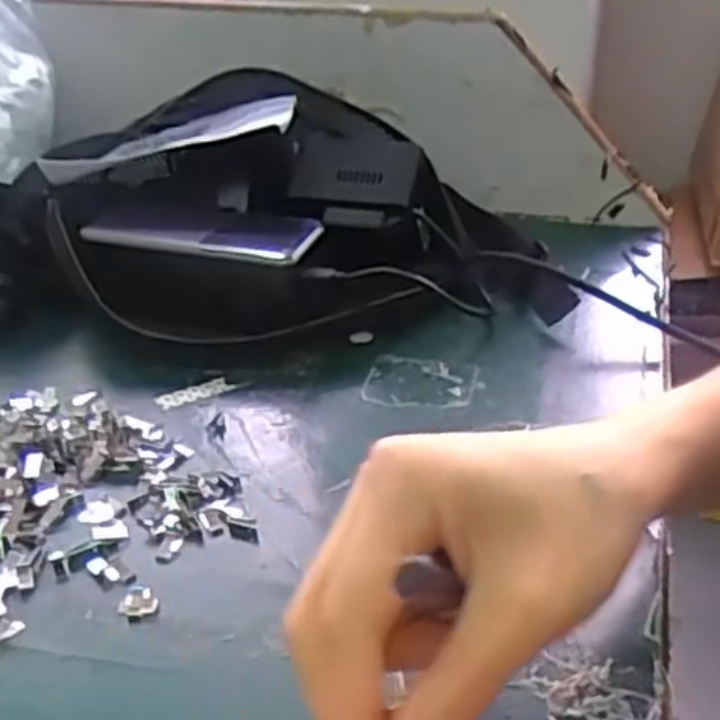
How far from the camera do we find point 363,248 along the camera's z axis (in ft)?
1.68

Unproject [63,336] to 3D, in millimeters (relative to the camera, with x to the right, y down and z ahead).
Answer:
(-163, -12, 527)

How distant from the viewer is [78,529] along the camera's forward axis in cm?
37.9

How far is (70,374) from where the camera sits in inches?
19.38

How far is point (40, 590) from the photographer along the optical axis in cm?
35.5

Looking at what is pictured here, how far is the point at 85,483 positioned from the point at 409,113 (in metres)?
0.34

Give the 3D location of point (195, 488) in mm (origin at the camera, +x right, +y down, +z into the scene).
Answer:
(-70, 56, 398)

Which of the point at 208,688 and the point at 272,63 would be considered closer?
the point at 208,688

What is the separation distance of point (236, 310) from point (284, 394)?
0.07 meters

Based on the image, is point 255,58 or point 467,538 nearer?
point 467,538

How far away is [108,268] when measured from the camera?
0.52 metres

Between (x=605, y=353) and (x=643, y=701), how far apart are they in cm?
23.9

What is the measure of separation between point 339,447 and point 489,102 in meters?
0.30

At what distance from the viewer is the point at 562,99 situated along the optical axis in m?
0.60

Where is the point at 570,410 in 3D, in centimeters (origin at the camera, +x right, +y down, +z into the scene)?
(10.8, 2.6, 44.4)

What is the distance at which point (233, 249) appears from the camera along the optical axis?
1.609ft

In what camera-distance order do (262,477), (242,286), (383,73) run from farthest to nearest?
(383,73)
(242,286)
(262,477)

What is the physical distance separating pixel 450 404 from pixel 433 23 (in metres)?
0.27

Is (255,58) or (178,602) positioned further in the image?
(255,58)

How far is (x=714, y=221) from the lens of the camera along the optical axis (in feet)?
4.85

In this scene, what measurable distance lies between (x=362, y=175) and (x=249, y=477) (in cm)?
20.3

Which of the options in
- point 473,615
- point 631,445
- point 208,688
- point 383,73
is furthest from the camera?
point 383,73

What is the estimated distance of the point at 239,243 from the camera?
1.646ft
